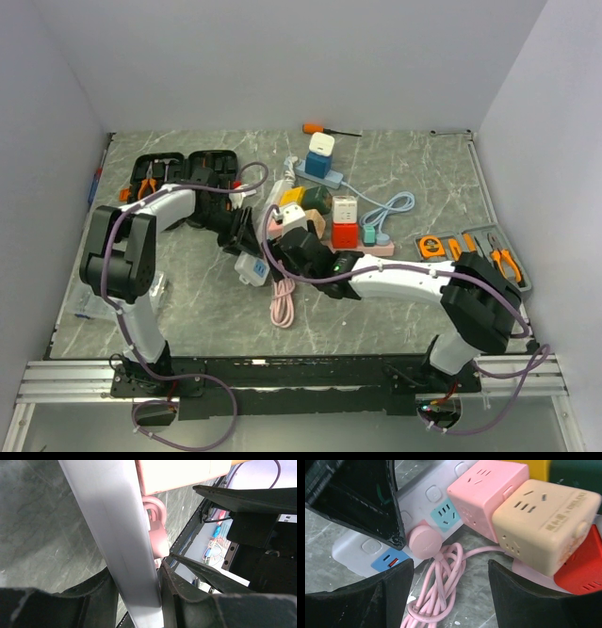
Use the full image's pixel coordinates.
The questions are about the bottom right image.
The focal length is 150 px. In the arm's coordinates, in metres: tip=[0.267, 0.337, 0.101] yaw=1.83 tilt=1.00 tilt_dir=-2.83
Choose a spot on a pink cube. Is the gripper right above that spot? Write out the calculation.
Pink cube: pixel (487, 493)
Where the gripper would land: (455, 562)
Offset right in the image ≈ 0.035 m
Offset up in the image ≈ 0.059 m
Image right, in the arm's axes = (cos(yaw), sin(yaw)) = (cos(1.83), sin(1.83)) = (-0.256, 0.967)
Image up, in the arm's axes = (-sin(yaw), cos(yaw)) = (-0.967, -0.256)
Move = offset right × image right + offset up × image up = 0.035 × (-0.256, 0.967) + 0.059 × (-0.967, -0.256) = (-0.066, 0.019) m
New position = tip + move = (0.267, 0.337) + (-0.066, 0.019) = (0.201, 0.356) m
Distance to move = √((-0.066)² + 0.019²) = 0.069 m
Lined up (within 0.02 m)? 0.069 ≥ 0.02, so no
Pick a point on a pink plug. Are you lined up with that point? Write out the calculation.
Pink plug: pixel (424, 542)
Where the gripper would land: (455, 562)
Offset right in the image ≈ -0.029 m
Offset up in the image ≈ 0.021 m
Image right, in the arm's axes = (cos(yaw), sin(yaw)) = (cos(1.83), sin(1.83)) = (-0.256, 0.967)
Image up, in the arm's axes = (-sin(yaw), cos(yaw)) = (-0.967, -0.256)
Move = offset right × image right + offset up × image up = -0.029 × (-0.256, 0.967) + 0.021 × (-0.967, -0.256) = (-0.013, -0.033) m
New position = tip + move = (0.267, 0.337) + (-0.013, -0.033) = (0.254, 0.304) m
Distance to move = √((-0.013)² + (-0.033)²) = 0.035 m
Lined up (within 0.02 m)? 0.035 ≥ 0.02, so no
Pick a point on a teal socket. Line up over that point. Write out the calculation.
Teal socket: pixel (445, 514)
Where the gripper would land: (455, 562)
Offset right in the image ≈ -0.008 m
Offset up in the image ≈ 0.055 m
Image right, in the arm's axes = (cos(yaw), sin(yaw)) = (cos(1.83), sin(1.83)) = (-0.256, 0.967)
Image up, in the arm's axes = (-sin(yaw), cos(yaw)) = (-0.967, -0.256)
Move = offset right × image right + offset up × image up = -0.008 × (-0.256, 0.967) + 0.055 × (-0.967, -0.256) = (-0.051, -0.022) m
New position = tip + move = (0.267, 0.337) + (-0.051, -0.022) = (0.216, 0.315) m
Distance to move = √((-0.051)² + (-0.022)²) = 0.056 m
Lined up already (within 0.02 m)? 0.056 ≥ 0.02, so no
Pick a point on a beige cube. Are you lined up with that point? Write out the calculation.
Beige cube: pixel (547, 519)
Where the gripper would land: (455, 562)
Offset right in the image ≈ 0.074 m
Offset up in the image ≈ 0.030 m
Image right, in the arm's axes = (cos(yaw), sin(yaw)) = (cos(1.83), sin(1.83)) = (-0.256, 0.967)
Image up, in the arm's axes = (-sin(yaw), cos(yaw)) = (-0.967, -0.256)
Move = offset right × image right + offset up × image up = 0.074 × (-0.256, 0.967) + 0.030 × (-0.967, -0.256) = (-0.048, 0.064) m
New position = tip + move = (0.267, 0.337) + (-0.048, 0.064) = (0.219, 0.401) m
Distance to move = √((-0.048)² + 0.064²) = 0.080 m
Lined up (within 0.02 m)? 0.080 ≥ 0.02, so no
